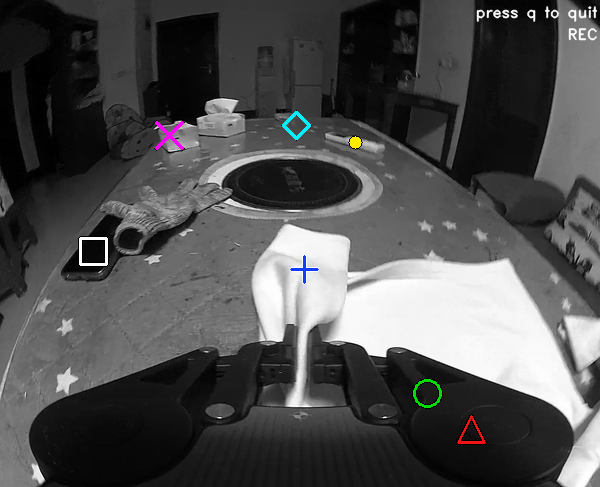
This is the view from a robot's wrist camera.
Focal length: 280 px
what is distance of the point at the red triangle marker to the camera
Roughly 4.6cm
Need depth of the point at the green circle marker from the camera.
Roughly 6.3cm
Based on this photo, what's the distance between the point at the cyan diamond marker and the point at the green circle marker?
Roughly 89.2cm
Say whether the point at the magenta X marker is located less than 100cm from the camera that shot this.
Yes
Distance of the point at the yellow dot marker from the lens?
Roughly 63.0cm
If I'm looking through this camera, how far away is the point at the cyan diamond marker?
Roughly 81.5cm
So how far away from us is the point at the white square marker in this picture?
Roughly 27.5cm
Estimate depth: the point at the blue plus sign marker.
Roughly 20.1cm
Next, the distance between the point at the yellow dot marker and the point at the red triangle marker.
Roughly 67.9cm
